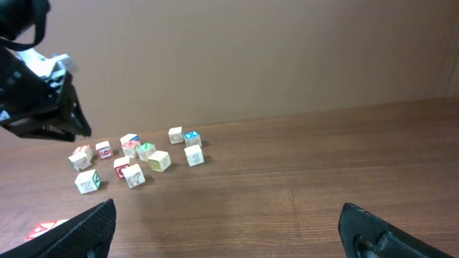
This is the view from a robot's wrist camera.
Q1. How much further along its pointing direction must the tool tip go to reach the level of the baseball cube at pixel (88, 179)?
a) 19.8 centimetres
b) 27.7 centimetres
A1. b

Q2. To grab the baseball cube at pixel (88, 179), do I steer left or right?
a) right
b) left
A2. b

